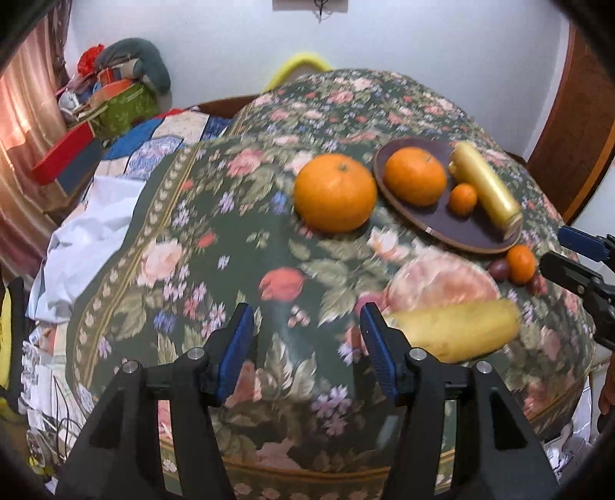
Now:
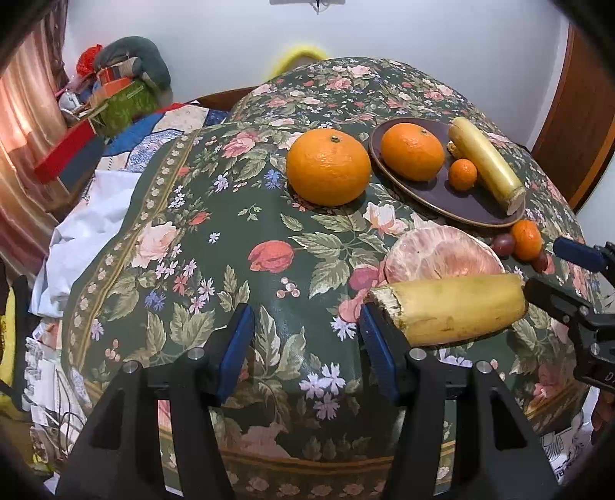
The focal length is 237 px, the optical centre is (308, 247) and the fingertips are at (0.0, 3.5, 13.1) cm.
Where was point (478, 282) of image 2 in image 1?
[474, 309]
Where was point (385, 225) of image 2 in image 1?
[388, 252]
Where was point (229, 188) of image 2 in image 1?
[235, 210]
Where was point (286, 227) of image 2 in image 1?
[294, 255]
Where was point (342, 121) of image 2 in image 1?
[344, 138]
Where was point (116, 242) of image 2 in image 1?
[119, 258]
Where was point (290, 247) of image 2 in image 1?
[299, 275]
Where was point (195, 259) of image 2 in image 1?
[205, 283]
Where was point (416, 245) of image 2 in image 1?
[418, 274]
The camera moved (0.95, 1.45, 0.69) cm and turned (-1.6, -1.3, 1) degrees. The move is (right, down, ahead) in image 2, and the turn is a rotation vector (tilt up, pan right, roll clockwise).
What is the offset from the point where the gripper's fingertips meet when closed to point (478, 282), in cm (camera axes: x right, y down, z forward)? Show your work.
Same point in image 1: (474, 309)
Lens distortion: too large to triangulate
Depth by eye ≈ 10.5 cm
Right of the camera ≈ 9.4 cm
Down from the camera ≈ 1.9 cm
Offset = (right, down, depth) - fingertips = (9.4, 1.9, 10.5) - (0.0, 3.5, 13.1) = (9.4, -1.6, -2.6) cm
Between the fingers? no
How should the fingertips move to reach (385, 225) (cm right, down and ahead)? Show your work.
Same point in image 1: (388, 252)
Lens distortion: small
Corrected for the turn = (388, 252) rotated by (1.6, 1.3, -1) degrees = (394, 244)
Shift in y = 244 - 225 = 19 px
Pixels from centre = 244 - 247 = -3 px
Depth = (focal length * move down - pixels from centre * move ahead) / shift = (237 * 1.45 - (-3) * 0.69) / 19 = (343.65 - (-2.07)) / 19 = 345.72 / 19 = 18.2 cm
Right of the camera ≈ 6.2 cm
Down from the camera ≈ -1.8 cm
Offset = (right, down, depth) - fingertips = (6.2, -1.8, 18.2) - (0.0, 3.5, 13.1) = (6.2, -5.3, 5.1) cm
Between the fingers? no
